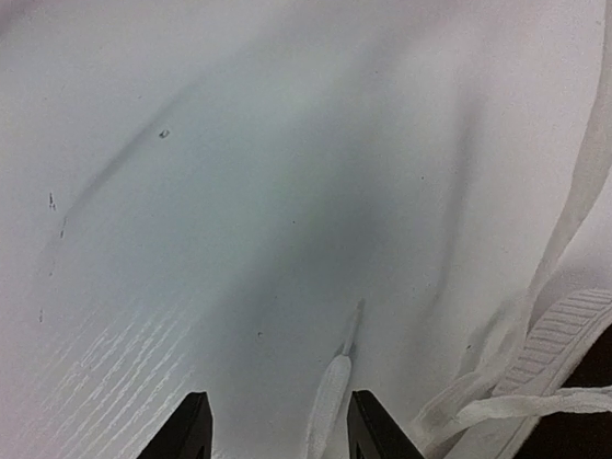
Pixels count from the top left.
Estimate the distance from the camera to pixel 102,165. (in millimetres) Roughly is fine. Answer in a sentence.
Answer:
Pixel 102,165 is at a depth of 150 millimetres.
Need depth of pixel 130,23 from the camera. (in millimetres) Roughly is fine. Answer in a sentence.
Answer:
Pixel 130,23 lies at roughly 169 millimetres from the camera.
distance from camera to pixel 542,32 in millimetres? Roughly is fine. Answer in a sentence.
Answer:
The camera sees pixel 542,32 at a depth of 183 millimetres.
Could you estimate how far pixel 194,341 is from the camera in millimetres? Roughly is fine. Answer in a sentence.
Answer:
The camera sees pixel 194,341 at a depth of 137 millimetres.
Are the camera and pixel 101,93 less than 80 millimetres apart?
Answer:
No
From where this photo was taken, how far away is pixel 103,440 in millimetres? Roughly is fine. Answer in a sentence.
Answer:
Along the camera's viewing axis, pixel 103,440 is 125 millimetres out.
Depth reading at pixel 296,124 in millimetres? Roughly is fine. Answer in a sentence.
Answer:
Along the camera's viewing axis, pixel 296,124 is 158 millimetres out.
